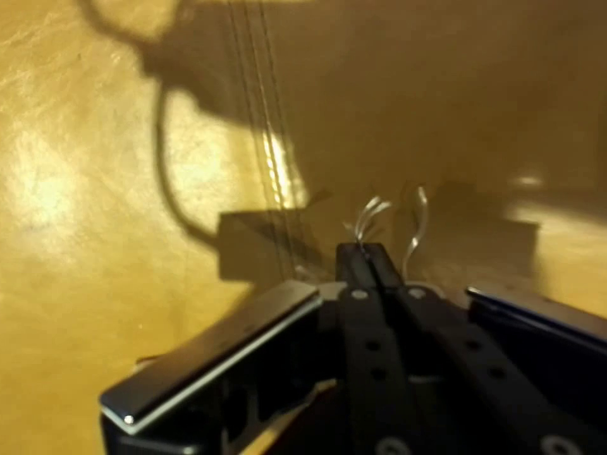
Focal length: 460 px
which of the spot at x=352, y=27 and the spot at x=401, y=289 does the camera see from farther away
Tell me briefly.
My answer is the spot at x=352, y=27.
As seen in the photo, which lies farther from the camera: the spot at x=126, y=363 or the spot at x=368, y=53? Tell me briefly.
The spot at x=126, y=363 is more distant.
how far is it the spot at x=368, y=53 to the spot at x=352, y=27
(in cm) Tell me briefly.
Straight line: 1.1 cm.
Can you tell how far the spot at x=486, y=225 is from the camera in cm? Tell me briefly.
Its depth is about 18.9 cm.
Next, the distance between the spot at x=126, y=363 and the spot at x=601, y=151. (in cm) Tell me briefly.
It's about 21.8 cm.
